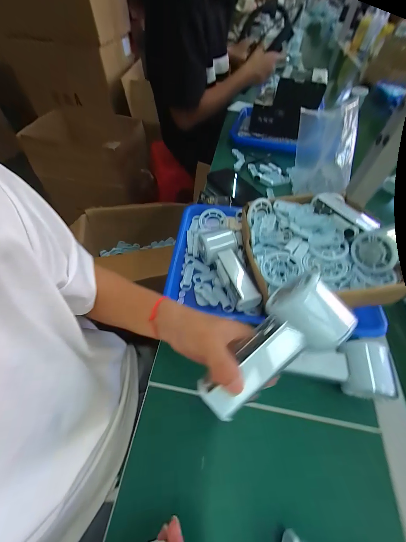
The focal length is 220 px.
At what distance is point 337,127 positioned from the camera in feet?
1.27

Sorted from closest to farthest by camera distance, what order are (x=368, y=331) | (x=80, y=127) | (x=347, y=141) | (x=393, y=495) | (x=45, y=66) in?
(x=393, y=495) < (x=368, y=331) < (x=347, y=141) < (x=45, y=66) < (x=80, y=127)

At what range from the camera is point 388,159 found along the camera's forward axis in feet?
1.18

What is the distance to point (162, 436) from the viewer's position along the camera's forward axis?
0.928ft

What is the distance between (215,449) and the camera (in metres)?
0.28

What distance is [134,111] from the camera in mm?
1124

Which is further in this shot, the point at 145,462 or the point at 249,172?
the point at 249,172

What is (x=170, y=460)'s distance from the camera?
269 mm

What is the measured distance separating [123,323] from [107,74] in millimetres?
1191

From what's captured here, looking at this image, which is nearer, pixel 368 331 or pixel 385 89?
pixel 368 331

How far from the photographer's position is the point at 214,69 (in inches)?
23.82

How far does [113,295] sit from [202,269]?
6.37 inches

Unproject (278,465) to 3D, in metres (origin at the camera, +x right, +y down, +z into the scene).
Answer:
(0.091, 0.232, 0.261)

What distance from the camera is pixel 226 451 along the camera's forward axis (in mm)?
274

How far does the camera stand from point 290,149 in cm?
59.7

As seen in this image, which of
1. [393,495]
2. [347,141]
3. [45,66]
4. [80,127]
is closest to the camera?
[393,495]

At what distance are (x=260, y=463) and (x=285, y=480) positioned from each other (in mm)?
30

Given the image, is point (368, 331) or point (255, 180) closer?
point (368, 331)

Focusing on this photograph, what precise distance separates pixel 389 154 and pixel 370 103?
27.44 inches

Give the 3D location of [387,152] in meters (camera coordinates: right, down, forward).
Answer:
(0.298, -0.190, 0.351)

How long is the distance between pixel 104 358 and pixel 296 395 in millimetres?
256

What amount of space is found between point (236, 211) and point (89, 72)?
1.06 metres

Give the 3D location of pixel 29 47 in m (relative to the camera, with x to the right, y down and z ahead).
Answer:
(-0.761, -0.980, 0.957)
